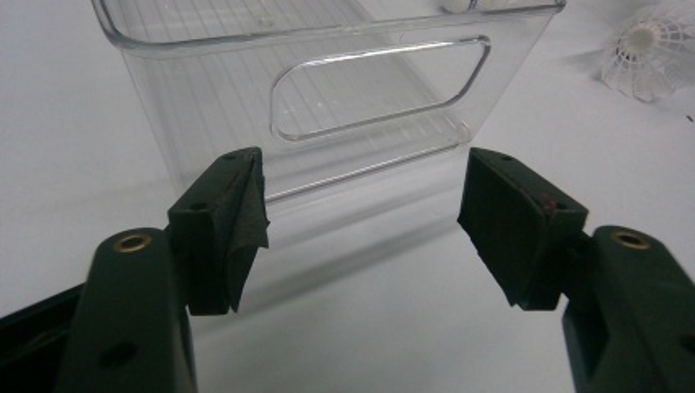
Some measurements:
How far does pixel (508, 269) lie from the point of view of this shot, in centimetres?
Pixel (508, 269) appears at a camera distance of 9 cm.
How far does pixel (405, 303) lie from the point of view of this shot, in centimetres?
Pixel (405, 303) appears at a camera distance of 14 cm.
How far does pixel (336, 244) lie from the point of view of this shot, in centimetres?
Pixel (336, 244) appears at a camera distance of 15 cm.
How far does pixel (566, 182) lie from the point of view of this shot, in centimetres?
Pixel (566, 182) appears at a camera distance of 19 cm.
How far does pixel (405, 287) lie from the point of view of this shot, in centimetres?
Pixel (405, 287) appears at a camera distance of 14 cm.
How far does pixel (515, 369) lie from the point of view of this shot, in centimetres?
Pixel (515, 369) appears at a camera distance of 13 cm.
